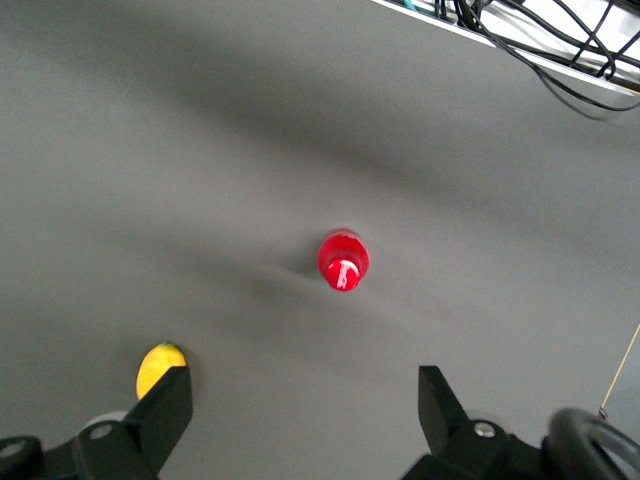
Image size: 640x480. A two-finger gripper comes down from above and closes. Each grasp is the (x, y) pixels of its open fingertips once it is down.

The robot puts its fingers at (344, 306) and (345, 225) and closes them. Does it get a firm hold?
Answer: Yes

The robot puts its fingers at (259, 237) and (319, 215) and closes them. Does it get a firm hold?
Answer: No

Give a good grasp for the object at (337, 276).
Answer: [[312, 267], [370, 255]]

